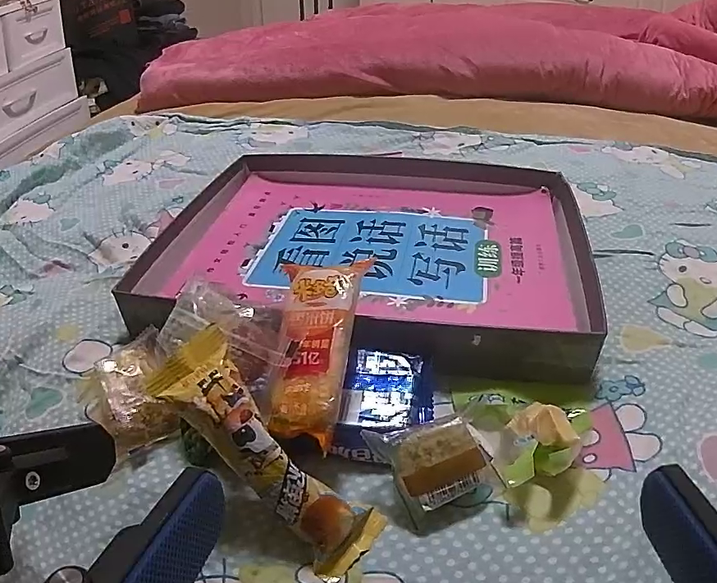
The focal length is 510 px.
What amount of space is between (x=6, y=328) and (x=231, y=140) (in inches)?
14.33

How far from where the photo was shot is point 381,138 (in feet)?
1.91

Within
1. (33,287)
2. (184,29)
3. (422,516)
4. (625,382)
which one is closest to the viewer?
(422,516)

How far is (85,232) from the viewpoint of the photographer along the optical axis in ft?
1.45

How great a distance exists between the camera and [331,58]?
2.415 ft

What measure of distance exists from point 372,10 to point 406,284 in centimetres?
131.6

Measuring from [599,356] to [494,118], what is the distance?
1.511 ft

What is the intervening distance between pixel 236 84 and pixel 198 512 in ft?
2.49

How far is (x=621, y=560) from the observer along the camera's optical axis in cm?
17.1

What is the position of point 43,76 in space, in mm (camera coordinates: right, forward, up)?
(-1070, 1322, 713)

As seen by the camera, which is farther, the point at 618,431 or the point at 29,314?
the point at 29,314

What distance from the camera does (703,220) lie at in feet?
1.28

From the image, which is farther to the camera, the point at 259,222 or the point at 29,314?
the point at 259,222

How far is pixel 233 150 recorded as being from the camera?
579 mm

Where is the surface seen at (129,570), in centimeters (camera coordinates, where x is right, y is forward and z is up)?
(-4.3, 7.3, -4.7)

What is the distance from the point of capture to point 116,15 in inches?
65.99

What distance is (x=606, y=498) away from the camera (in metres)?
0.20
